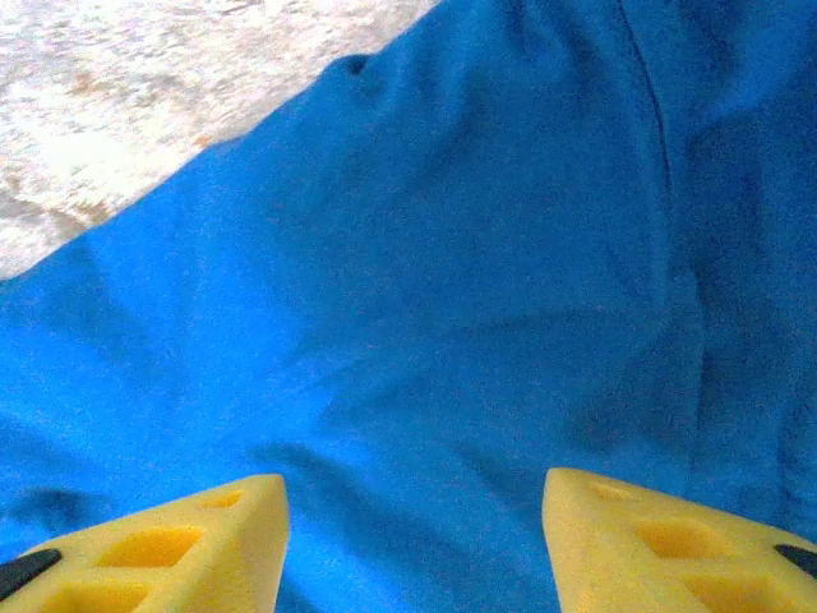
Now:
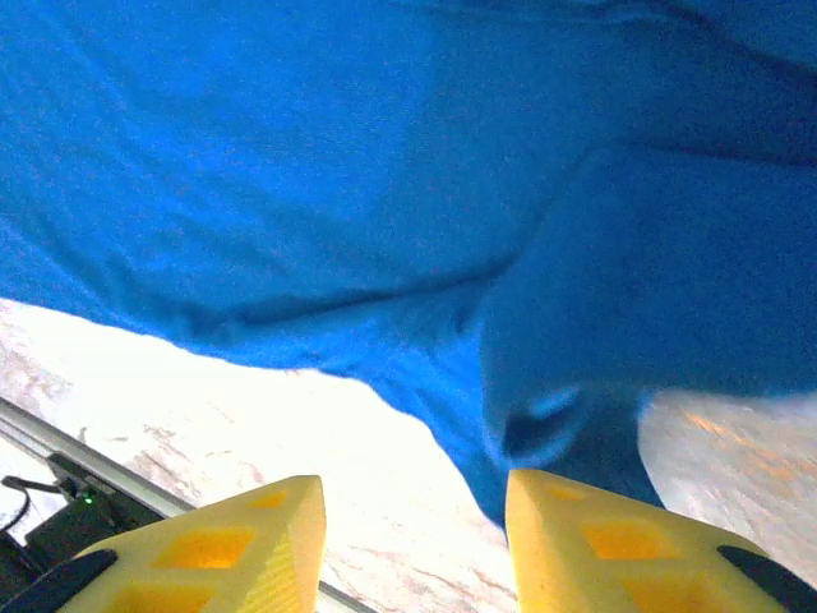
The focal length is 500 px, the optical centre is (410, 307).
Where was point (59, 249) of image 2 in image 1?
out of view
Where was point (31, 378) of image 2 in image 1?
out of view
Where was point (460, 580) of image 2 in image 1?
out of view
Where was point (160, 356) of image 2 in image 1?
out of view
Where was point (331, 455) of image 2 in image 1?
out of view
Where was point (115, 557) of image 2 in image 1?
on the gripper
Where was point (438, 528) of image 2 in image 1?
out of view
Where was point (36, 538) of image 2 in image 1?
out of view
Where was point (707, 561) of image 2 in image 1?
on the gripper
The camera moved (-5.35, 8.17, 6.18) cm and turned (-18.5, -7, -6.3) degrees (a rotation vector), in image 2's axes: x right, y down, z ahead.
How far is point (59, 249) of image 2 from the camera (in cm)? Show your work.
Match in image 1: out of view, so can't triangulate
Depth by eye ≈ 28.6 cm
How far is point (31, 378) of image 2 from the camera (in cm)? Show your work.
Match in image 1: out of view, so can't triangulate
Depth by eye ≈ 44.4 cm
